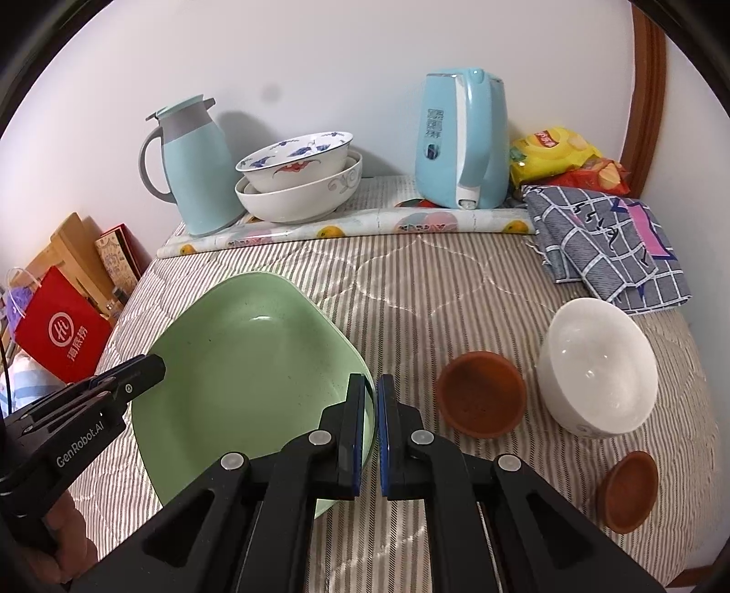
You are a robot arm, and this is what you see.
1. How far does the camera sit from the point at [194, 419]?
I'd estimate 14.3 cm.
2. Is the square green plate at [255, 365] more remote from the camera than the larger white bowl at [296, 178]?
no
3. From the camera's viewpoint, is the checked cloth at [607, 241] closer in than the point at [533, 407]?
no
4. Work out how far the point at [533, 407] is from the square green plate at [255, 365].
My estimate is 21.8 cm.
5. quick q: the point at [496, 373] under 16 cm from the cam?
no
